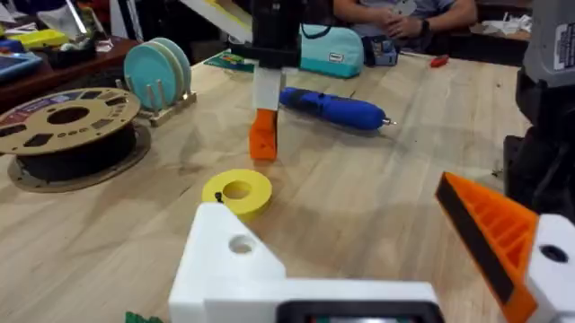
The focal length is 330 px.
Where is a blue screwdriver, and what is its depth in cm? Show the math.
Location: (332, 107)
Endpoints: (330, 121), (335, 95)
Apparent span = √((335 − 330)² + (121 − 95)²) = 26 px
True span ≈ 4.5 cm
Depth = focal length × true span ÷ apparent span = 330 × 4.5 ÷ 26 = 57.1 cm
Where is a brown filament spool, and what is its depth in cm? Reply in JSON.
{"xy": [66, 126], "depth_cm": 45.6}
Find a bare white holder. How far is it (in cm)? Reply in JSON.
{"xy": [235, 260], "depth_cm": 12.4}
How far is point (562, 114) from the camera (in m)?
0.346
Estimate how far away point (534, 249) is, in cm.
14.2
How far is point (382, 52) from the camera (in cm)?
80.7
